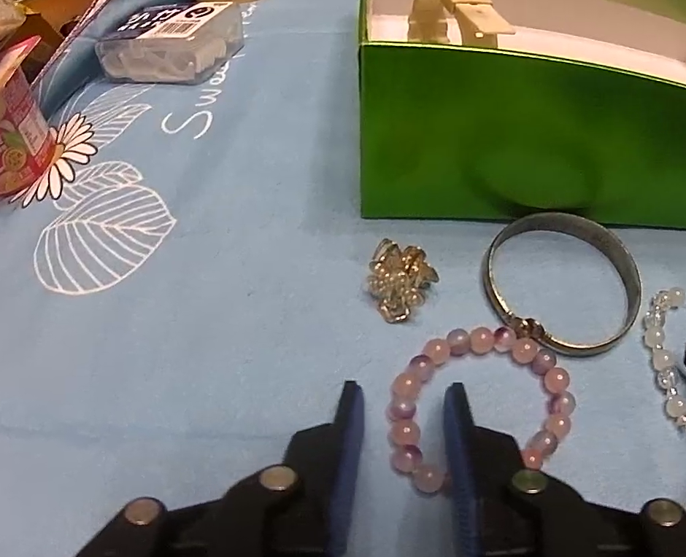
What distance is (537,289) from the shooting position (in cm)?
14.9

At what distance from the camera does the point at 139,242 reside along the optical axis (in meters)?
0.17

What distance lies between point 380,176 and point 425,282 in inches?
1.57

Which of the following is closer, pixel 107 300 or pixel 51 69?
pixel 107 300

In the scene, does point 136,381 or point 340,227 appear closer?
point 136,381

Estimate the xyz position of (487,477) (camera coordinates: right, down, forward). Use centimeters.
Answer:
(2.8, 4.0, 8.0)

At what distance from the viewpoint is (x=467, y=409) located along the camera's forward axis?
107 millimetres

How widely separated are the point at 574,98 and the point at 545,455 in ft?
0.36

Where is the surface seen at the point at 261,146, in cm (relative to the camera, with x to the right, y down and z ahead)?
(-3.9, -6.1, 20.0)

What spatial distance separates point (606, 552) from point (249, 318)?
12.4 cm

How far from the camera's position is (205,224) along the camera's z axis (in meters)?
0.17

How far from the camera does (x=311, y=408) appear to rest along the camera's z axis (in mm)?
130

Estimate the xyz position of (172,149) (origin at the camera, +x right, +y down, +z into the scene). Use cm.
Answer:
(-8.5, -6.3, 20.4)

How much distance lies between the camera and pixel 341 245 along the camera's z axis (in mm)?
165

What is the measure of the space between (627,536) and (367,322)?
10.2 cm

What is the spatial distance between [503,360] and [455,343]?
0.056 feet

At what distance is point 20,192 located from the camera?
199mm

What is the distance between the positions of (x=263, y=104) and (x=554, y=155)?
150 mm

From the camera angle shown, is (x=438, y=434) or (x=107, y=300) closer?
(x=438, y=434)

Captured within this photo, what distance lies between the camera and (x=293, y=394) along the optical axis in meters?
0.13

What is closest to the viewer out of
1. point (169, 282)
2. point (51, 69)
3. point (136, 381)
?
point (136, 381)

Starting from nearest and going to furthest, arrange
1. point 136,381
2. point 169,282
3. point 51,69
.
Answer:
point 136,381
point 169,282
point 51,69

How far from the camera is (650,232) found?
0.534 feet
